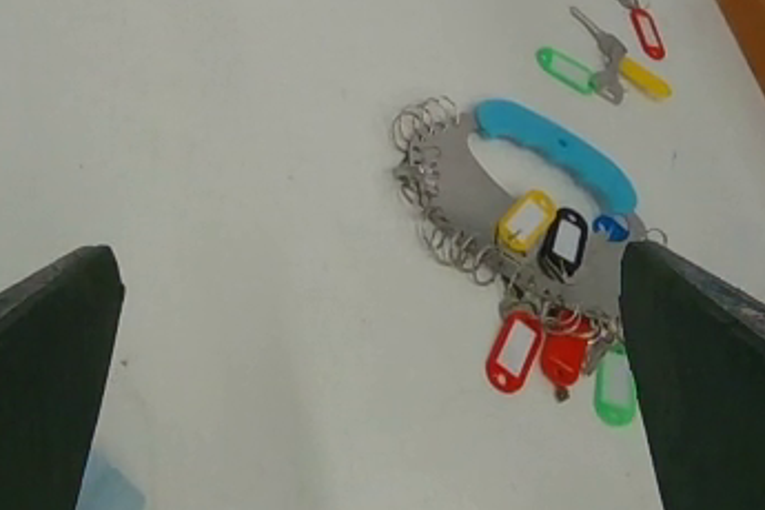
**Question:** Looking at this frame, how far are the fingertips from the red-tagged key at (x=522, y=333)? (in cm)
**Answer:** 32.1 cm.

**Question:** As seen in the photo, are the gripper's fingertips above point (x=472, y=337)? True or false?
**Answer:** True.

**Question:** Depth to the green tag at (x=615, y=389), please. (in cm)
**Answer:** 46.2 cm.

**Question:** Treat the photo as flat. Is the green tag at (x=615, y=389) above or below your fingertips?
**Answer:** Below.

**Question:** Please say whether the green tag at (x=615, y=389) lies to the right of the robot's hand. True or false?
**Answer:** True.

